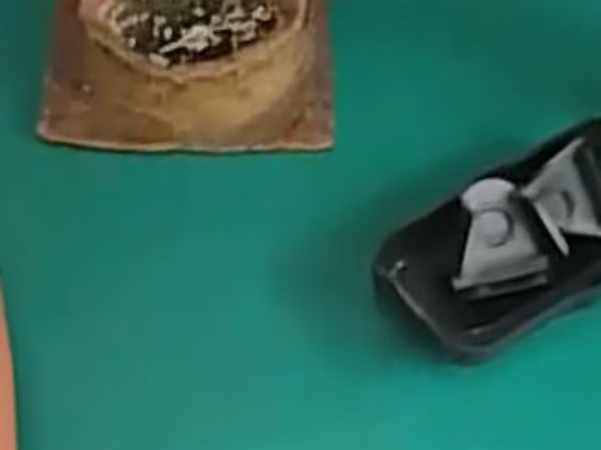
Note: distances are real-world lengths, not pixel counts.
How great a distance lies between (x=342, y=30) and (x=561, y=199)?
268 mm

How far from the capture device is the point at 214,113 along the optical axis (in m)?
0.433

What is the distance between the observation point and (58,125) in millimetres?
443

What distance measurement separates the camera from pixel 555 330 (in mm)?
387

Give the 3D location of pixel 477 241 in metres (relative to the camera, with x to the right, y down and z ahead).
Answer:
(0.059, 0.005, 0.403)

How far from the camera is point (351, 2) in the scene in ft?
2.112

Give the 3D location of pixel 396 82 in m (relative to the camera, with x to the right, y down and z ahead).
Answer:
(0.056, -0.086, 0.708)

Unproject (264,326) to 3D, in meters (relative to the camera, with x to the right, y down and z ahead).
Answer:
(-0.014, 0.036, 0.418)

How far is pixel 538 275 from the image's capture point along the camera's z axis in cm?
40.4

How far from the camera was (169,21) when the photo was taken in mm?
464

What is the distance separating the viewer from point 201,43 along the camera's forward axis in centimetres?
46.3

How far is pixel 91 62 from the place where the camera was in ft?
1.437

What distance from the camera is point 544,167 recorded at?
410 mm
